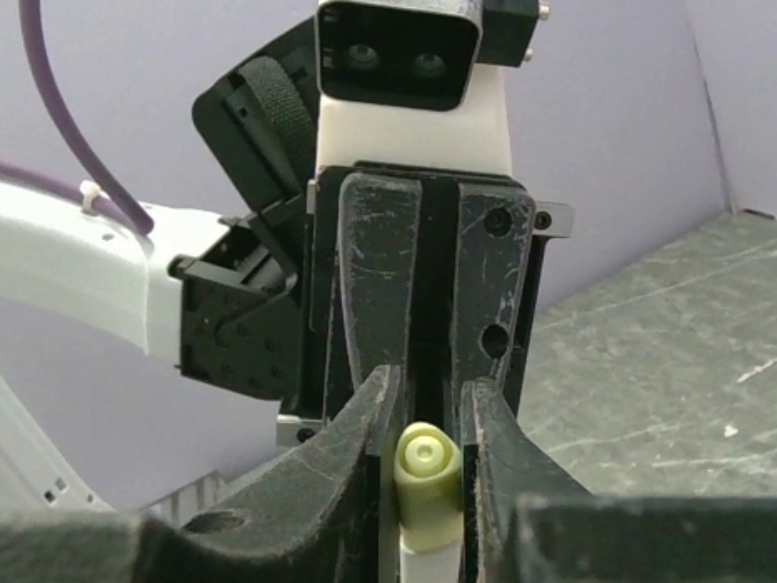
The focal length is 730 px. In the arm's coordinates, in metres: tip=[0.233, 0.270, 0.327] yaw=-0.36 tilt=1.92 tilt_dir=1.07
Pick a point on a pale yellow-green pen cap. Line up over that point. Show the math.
Pale yellow-green pen cap: pixel (429, 455)
Where the gripper would land: below the image
Gap right in the image: about 0.003 m
Gap up in the image: about -0.030 m, ignoring height (the point only appears above the landing spot because of the viewpoint)
Image right, in the arm's axes = (cos(yaw), sin(yaw)) = (cos(-0.36), sin(-0.36)) = (0.936, -0.352)
Image up, in the arm's axes = (-sin(yaw), cos(yaw)) = (0.352, 0.936)
Move = gap right * image right + gap up * image up = 0.003 * (0.936, -0.352) + (-0.030) * (0.352, 0.936) = (-0.008, -0.029) m
Target = tip + move = (0.233, 0.270) + (-0.008, -0.029) = (0.225, 0.241) m
Length of the move = sqrt((-0.008)^2 + (-0.029)^2) = 0.030 m
Lined up before moving (within 0.02 m)? 0.030 >= 0.02, so no
